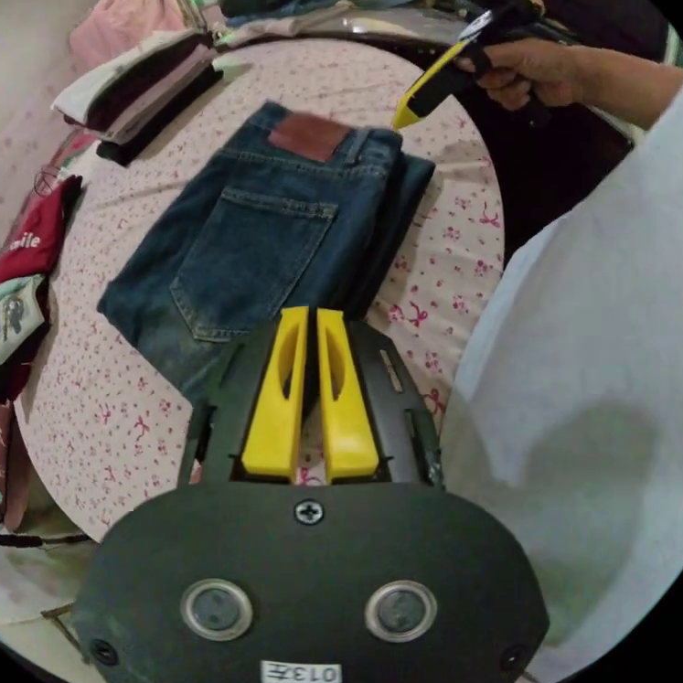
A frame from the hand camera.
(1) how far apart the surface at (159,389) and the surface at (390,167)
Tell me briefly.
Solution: Approximately 421 millimeters.
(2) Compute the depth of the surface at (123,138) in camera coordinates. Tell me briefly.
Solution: Maybe 363 millimeters.
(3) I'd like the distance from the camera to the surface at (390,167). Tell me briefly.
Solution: It's 258 millimeters away.
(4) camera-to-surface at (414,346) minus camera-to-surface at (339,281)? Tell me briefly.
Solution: The surface at (414,346) sits 37 millimeters further back.
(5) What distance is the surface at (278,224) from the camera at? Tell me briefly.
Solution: It's roughly 275 millimeters from the lens.
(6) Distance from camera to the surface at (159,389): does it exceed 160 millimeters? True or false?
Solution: true
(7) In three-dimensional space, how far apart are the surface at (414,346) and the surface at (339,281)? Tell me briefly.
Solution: About 107 millimeters.
